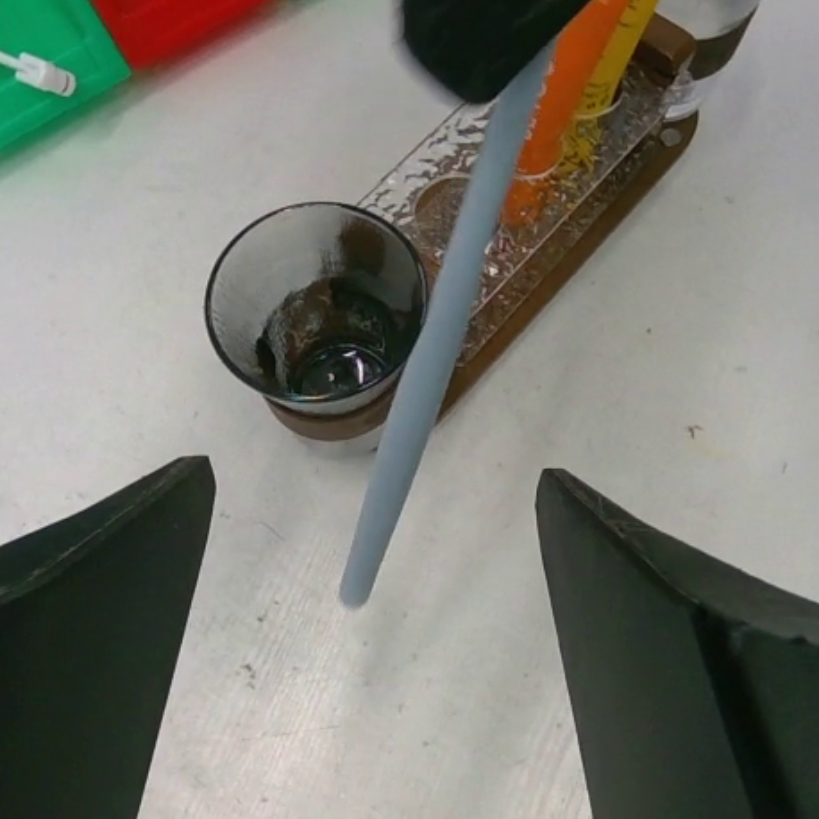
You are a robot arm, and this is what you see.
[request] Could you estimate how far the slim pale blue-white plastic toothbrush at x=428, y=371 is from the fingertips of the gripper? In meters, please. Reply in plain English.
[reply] The gap between the jaw tips and the slim pale blue-white plastic toothbrush at x=428, y=371 is about 0.032 meters.
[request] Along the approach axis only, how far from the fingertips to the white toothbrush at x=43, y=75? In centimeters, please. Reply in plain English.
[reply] Along the tool axis, the white toothbrush at x=43, y=75 sits beyond the tool tip by 30.0 centimeters.
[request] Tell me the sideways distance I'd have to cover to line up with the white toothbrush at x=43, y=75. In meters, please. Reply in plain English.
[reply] Measured left/right from the fingertips, the white toothbrush at x=43, y=75 sits 0.195 meters left.
